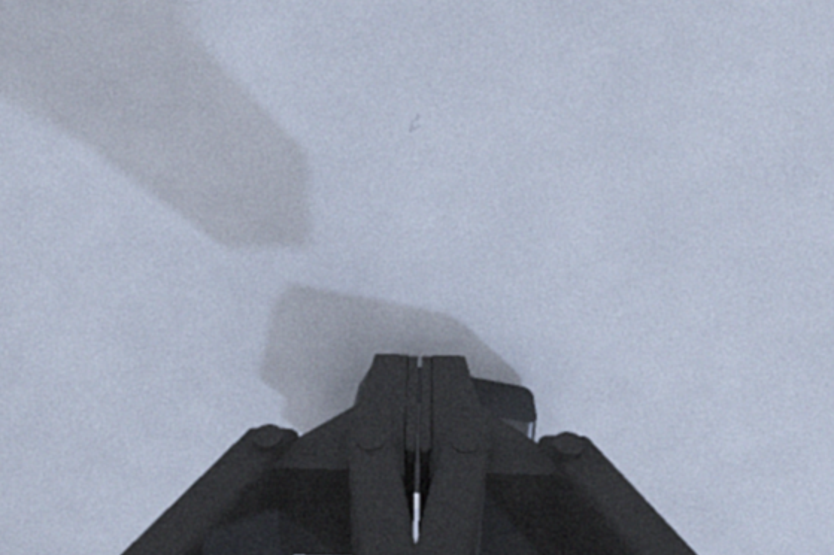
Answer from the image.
Q: If the hand keeps moving straight where it points, how far until the fingertips are level with the spot at (331, 390) (inches)? Just the number.
A: 0.7
Q: If the gripper moves 1.1 inches in the direction it points, is it still short of the spot at (36, 467), or not? (yes/no)
A: no
Q: From the wrist camera, does the spot at (773, 312) show up left or right of the gripper?
A: right
Q: Tell me the sideways distance I'd have to cover to line up with the spot at (36, 467). Use inches.
A: 3.3 to the left
Q: Identify whether the spot at (331, 390) is left or right of the gripper in the image.
A: left
